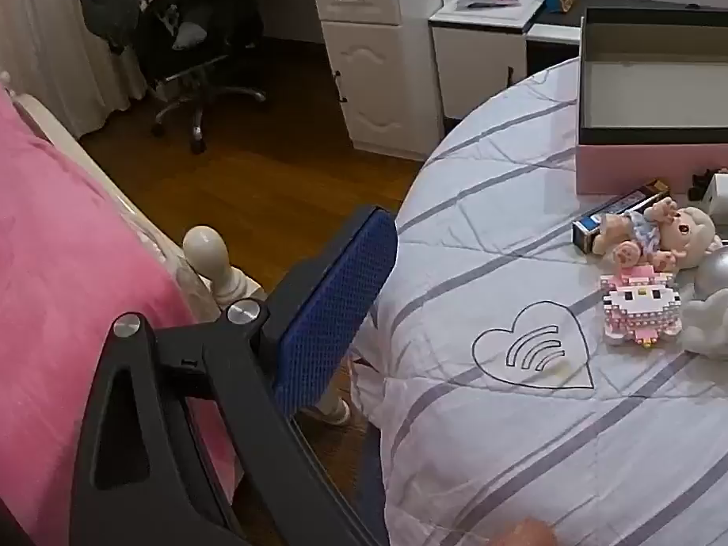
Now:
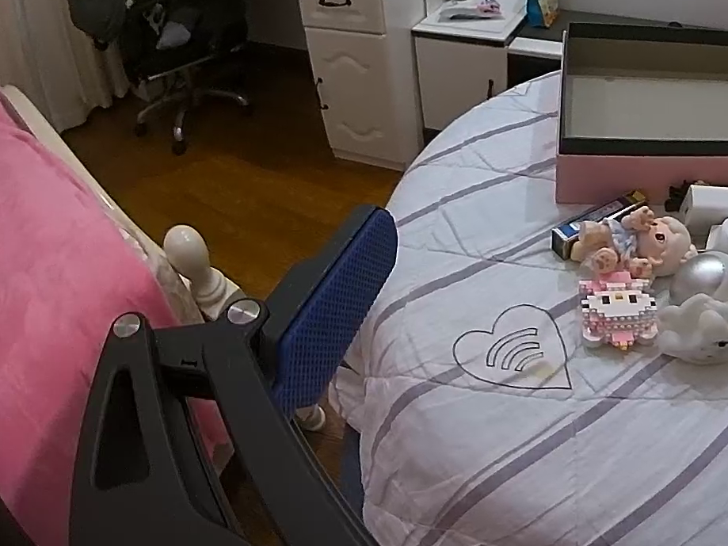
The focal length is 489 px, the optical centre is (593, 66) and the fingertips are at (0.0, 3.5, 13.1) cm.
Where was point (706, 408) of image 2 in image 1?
out of view
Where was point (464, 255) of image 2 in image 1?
[482, 251]
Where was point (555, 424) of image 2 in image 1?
[577, 425]
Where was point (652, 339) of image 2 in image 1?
[675, 335]
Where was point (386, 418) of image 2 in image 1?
[405, 421]
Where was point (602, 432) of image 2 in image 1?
[623, 433]
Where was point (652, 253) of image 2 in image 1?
[675, 245]
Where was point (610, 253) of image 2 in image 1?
[632, 246]
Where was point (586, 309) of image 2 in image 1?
[608, 305]
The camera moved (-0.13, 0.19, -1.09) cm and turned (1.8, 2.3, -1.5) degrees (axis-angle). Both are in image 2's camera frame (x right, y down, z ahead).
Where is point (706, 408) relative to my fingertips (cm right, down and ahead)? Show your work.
Same point in image 1: out of view, so can't triangulate
Depth by eye ≈ 21.0 cm
Right of the camera ≈ 6.0 cm
Down from the camera ≈ 18.4 cm
Offset = (right, down, depth) - fingertips = (6.0, 18.4, 21.0) - (0.0, 3.5, 13.1) = (6.0, 14.9, 7.9) cm
Would closing now pinch that exact spot? no
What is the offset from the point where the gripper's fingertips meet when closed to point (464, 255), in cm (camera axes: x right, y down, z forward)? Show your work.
Same point in image 1: (482, 251)
Lens distortion: too large to triangulate
Depth by eye ≈ 30.4 cm
Right of the camera ≈ -8.7 cm
Down from the camera ≈ 12.8 cm
Offset = (right, down, depth) - fingertips = (-8.7, 12.8, 30.4) - (0.0, 3.5, 13.1) = (-8.7, 9.3, 17.3) cm
Would closing now pinch that exact spot? no
